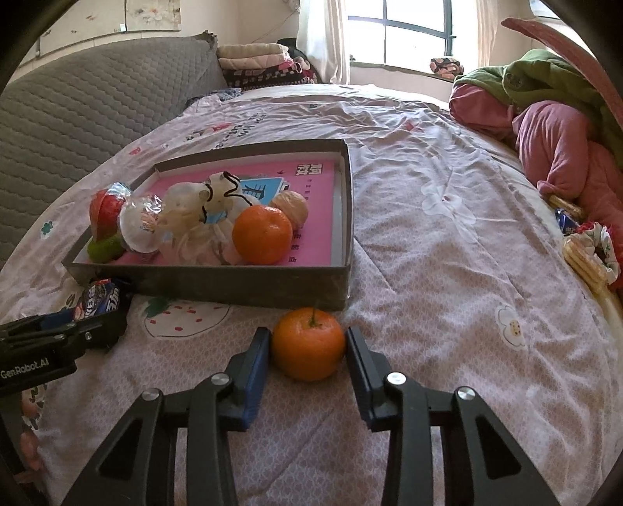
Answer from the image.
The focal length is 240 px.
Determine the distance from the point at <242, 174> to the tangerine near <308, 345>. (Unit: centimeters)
I'd say 25.4cm.
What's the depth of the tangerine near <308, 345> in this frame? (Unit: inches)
Roughly 4.2in from the viewpoint.
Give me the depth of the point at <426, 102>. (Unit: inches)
Roughly 22.9in from the viewpoint.
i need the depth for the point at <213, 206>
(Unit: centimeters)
16.6cm.
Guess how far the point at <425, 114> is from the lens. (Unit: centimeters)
Somewhere near 49.1cm.
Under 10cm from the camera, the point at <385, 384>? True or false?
true
